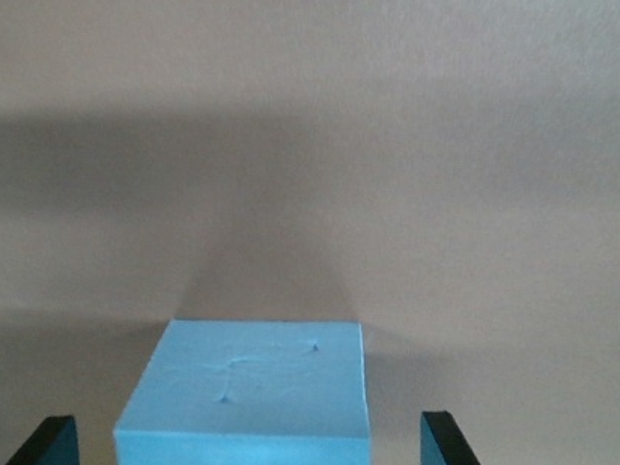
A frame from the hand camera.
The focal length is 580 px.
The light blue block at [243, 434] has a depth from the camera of 129 mm.
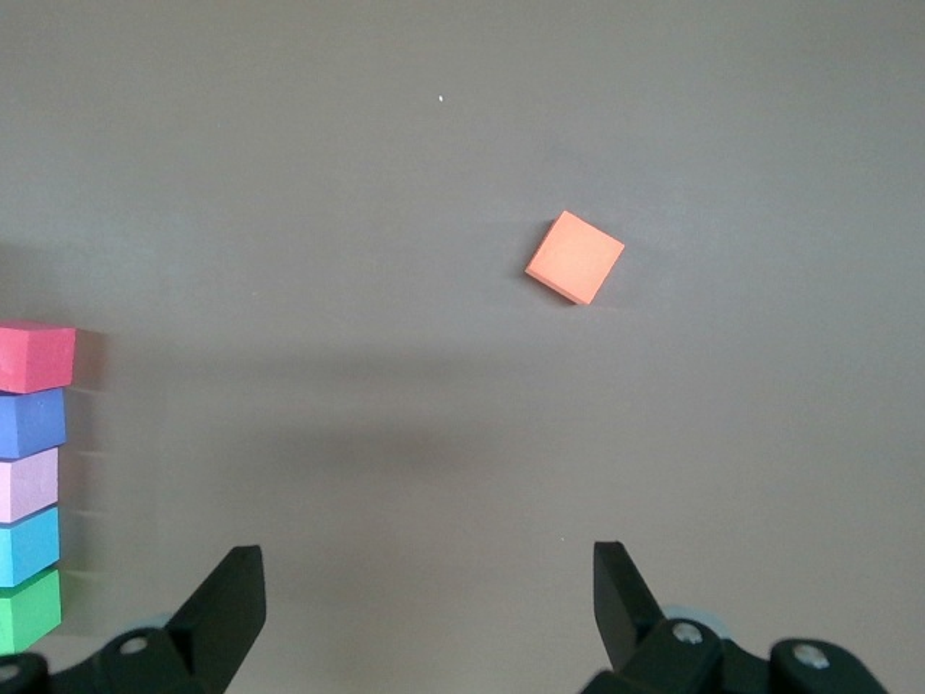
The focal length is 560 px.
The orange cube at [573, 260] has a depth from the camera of 485 mm.
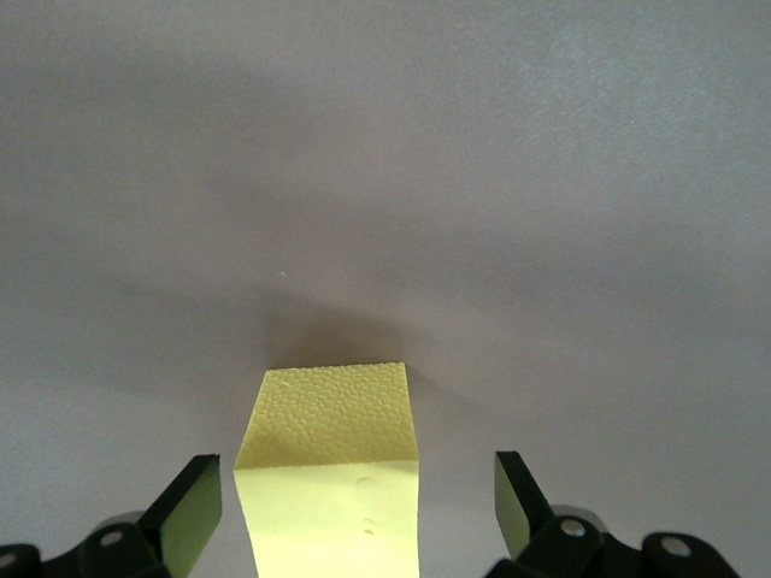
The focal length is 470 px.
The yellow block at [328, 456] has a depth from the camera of 148 mm.
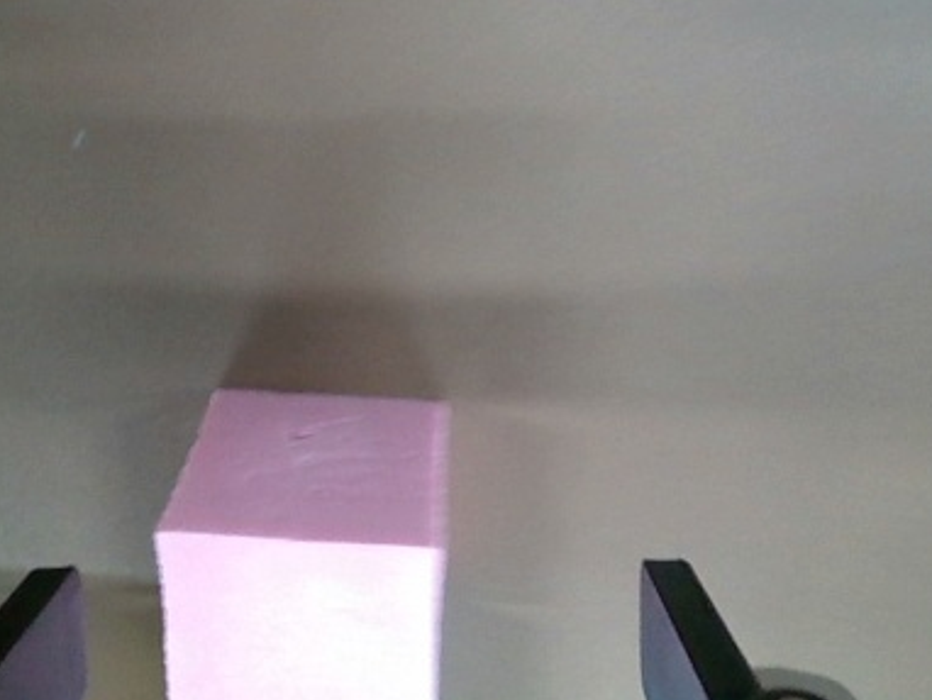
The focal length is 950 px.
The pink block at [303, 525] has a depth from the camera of 202 mm.
